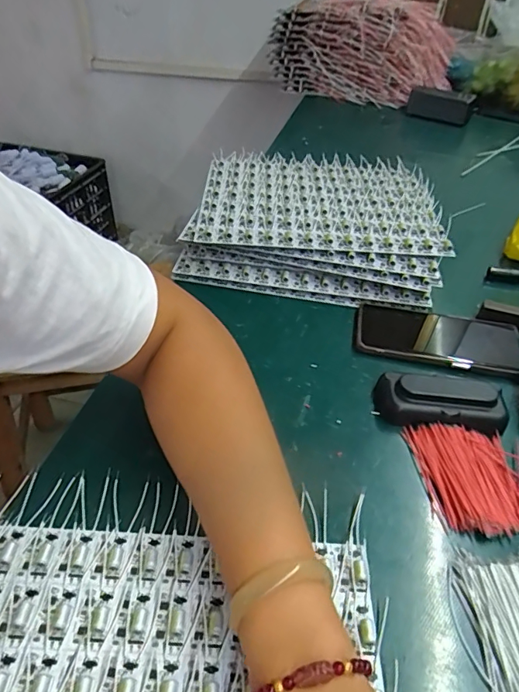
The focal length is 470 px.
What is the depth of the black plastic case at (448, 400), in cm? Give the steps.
Edge pixels: (371, 396), (507, 409)
True size ≈ 11.7 cm
Size in pixels = √((507 - 371)² + (409 - 396)²) = 137 px
Distance from the camera = focal length · true size / size in pixels = 470 · 11.7 / 137 = 40.1 cm
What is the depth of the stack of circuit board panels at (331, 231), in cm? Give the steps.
Edge pixels: (183, 227), (454, 253)
True size ≈ 36.1 cm
Size in pixels = √((454 - 183)² + (253 - 227)²) = 272 px
Distance from the camera = focal length · true size / size in pixels = 470 · 36.1 / 272 = 62.4 cm
